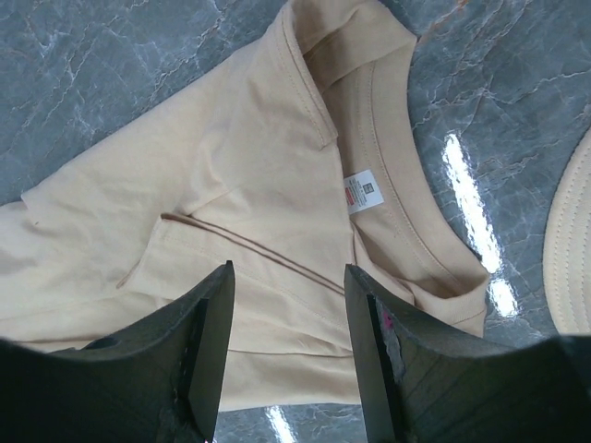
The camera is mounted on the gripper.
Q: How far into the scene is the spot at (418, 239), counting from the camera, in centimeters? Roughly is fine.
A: 23cm
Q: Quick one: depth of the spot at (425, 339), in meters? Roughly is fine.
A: 0.07m
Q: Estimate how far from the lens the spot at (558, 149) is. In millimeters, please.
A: 201mm
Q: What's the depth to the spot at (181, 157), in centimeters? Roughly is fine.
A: 27cm
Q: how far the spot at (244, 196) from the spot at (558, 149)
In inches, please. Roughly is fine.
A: 7in
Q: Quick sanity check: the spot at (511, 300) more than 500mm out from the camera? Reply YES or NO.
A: NO
